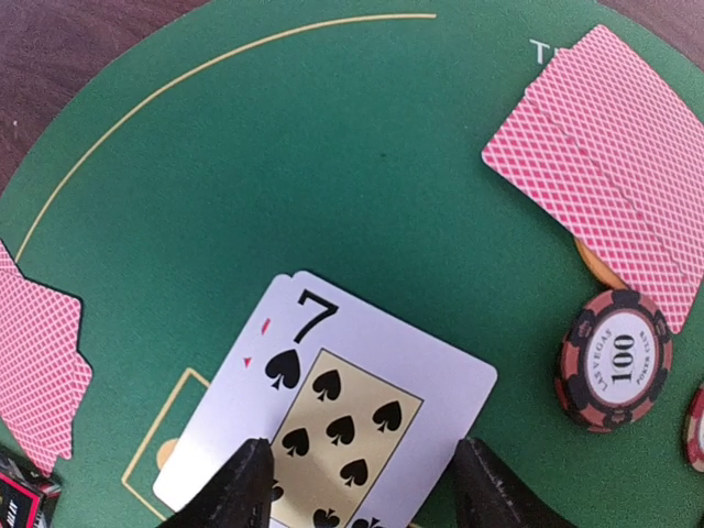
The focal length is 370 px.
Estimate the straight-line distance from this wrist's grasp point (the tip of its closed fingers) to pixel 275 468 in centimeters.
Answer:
2.6

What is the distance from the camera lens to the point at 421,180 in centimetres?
10.5

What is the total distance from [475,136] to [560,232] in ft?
0.127

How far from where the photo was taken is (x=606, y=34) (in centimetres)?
10.7

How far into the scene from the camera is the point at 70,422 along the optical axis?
0.100 meters

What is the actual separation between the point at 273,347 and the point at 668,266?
126 millimetres

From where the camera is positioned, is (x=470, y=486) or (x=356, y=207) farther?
(x=356, y=207)

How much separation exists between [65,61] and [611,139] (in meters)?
0.241

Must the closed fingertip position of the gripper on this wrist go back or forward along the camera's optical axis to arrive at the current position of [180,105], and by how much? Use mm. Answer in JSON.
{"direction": "forward", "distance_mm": 23}

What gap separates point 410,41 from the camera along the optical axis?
0.112m

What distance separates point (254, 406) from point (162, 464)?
0.137 ft

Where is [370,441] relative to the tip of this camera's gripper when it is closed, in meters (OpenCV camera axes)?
(0.002, -0.005, 0.003)

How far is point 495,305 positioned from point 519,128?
54 mm

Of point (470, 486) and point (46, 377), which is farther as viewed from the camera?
point (46, 377)

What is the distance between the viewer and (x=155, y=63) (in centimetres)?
11.9

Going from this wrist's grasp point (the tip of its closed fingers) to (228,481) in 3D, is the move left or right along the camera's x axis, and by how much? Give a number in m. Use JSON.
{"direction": "left", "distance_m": 0.030}

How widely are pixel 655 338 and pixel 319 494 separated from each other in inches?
4.27

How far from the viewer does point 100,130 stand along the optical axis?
116 millimetres

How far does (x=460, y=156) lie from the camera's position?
4.14 inches

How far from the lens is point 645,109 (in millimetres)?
101

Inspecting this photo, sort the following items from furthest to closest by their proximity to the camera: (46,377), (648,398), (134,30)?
1. (134,30)
2. (46,377)
3. (648,398)

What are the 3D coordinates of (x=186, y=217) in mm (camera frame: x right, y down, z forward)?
(-53, -14, 108)

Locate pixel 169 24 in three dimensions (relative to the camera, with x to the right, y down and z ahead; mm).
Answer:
(-80, -100, 122)

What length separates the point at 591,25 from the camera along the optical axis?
110 millimetres

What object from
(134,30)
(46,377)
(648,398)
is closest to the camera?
(648,398)

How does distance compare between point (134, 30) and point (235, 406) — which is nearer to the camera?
point (235, 406)

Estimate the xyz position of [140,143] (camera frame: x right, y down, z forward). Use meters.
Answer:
(-0.078, -0.042, 0.114)
